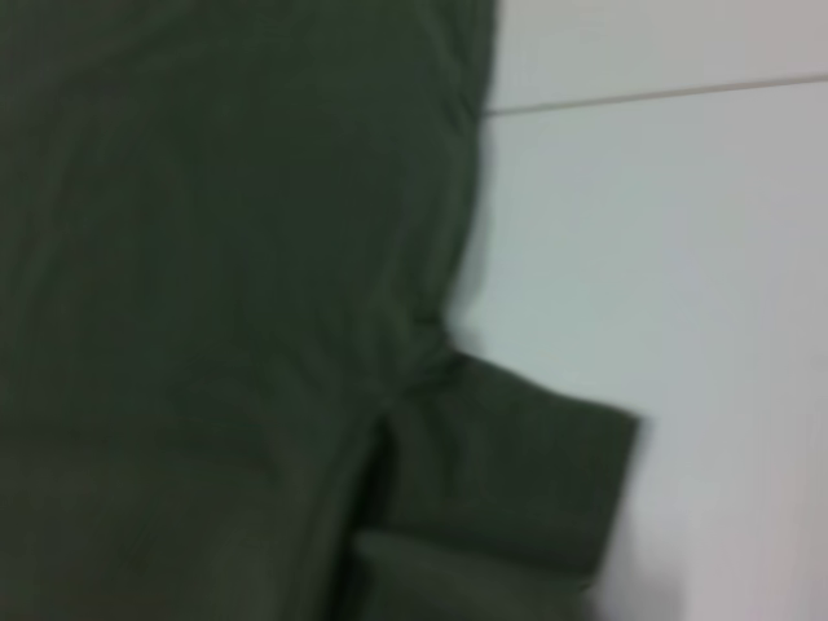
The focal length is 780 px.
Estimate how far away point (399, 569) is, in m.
0.30
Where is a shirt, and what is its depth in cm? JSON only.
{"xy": [221, 259], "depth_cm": 41.9}
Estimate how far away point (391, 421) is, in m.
0.34
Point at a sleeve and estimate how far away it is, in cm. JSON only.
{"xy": [518, 472], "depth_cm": 30.9}
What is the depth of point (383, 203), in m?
0.40
